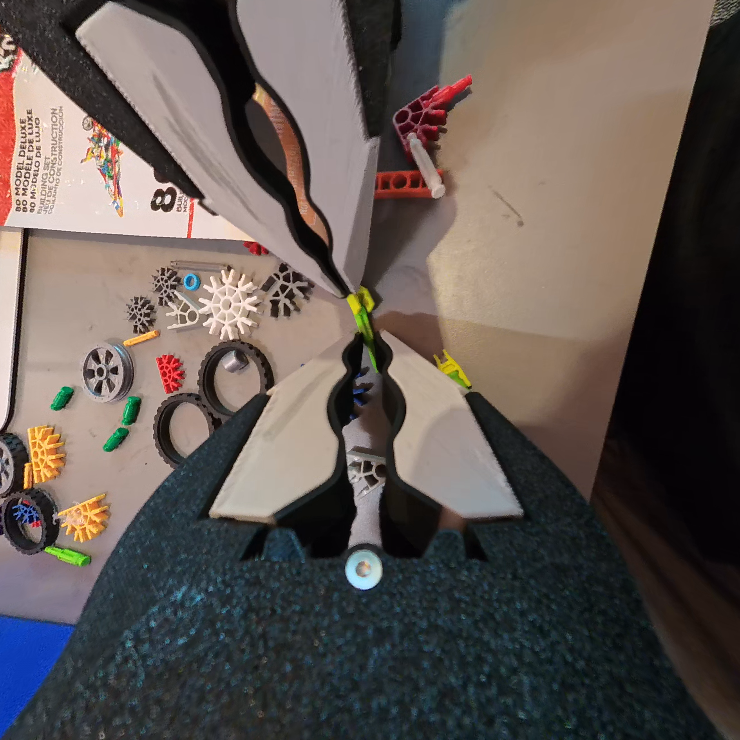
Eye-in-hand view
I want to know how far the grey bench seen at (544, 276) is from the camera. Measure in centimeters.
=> approx. 13.2 centimeters
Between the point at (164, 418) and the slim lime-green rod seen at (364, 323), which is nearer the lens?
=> the slim lime-green rod seen at (364, 323)
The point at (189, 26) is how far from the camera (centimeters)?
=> approx. 7.3 centimeters
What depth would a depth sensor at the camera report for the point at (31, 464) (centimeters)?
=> approx. 22.2 centimeters
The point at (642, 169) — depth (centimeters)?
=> approx. 12.2 centimeters
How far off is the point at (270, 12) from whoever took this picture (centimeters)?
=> approx. 6.9 centimeters
